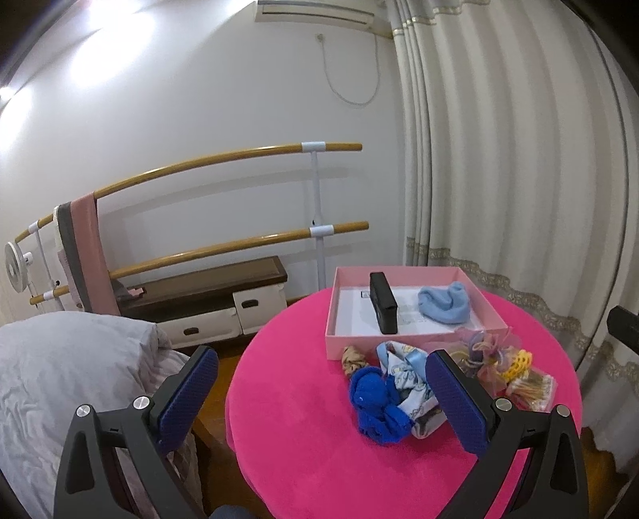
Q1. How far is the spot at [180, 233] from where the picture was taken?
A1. Around 1300 millimetres.

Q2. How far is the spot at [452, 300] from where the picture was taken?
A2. Around 412 millimetres.

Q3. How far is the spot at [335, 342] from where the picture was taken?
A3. Around 340 millimetres.

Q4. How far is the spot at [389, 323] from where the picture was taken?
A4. Around 379 millimetres.

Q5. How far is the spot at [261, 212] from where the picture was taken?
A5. Around 1393 millimetres.

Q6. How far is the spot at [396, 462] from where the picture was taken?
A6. Around 200 millimetres.

